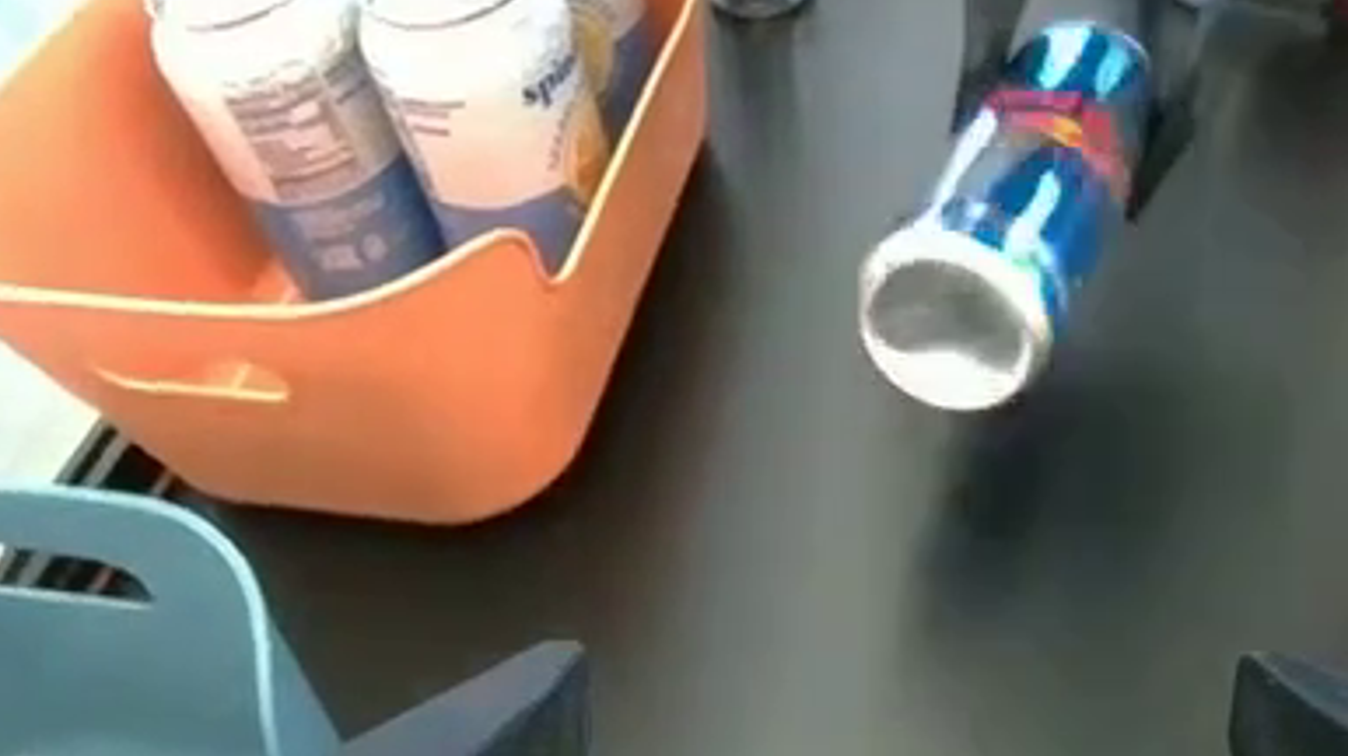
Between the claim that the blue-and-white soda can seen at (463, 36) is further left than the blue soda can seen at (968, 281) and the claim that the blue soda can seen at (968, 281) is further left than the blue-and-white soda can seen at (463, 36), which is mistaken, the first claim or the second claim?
The second claim

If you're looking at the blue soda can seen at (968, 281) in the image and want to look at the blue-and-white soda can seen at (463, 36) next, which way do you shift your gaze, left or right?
Left

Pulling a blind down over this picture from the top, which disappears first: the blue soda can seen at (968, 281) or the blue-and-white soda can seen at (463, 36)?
The blue-and-white soda can

